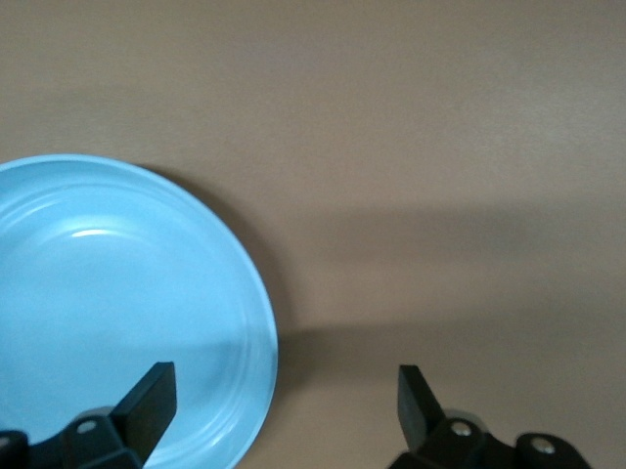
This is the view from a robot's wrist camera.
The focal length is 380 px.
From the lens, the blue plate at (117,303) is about 210 millimeters away.
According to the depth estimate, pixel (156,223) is 203 millimeters from the camera.
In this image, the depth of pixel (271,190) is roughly 209 millimeters.
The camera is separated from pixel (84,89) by 202 millimeters.
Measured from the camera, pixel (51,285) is 209 millimeters away.
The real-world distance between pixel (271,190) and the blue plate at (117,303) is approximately 107 millimeters.
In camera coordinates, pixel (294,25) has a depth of 198 millimeters.
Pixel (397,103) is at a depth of 203 millimeters.
